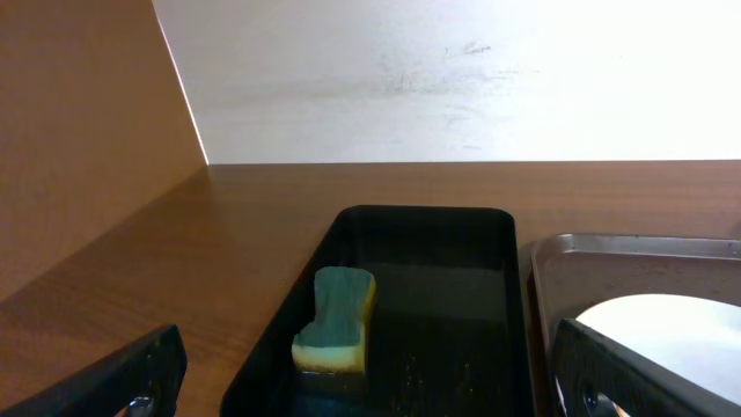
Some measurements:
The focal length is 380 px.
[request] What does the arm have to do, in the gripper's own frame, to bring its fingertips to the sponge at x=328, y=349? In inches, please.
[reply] You'd move 1.2 in left, 5.5 in down and 5.2 in forward.
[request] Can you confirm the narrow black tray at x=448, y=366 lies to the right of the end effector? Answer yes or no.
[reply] yes
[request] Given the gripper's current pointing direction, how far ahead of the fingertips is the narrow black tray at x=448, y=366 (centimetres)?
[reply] 13.2 cm more.
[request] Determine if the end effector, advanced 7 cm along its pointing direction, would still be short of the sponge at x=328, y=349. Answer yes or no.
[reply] yes
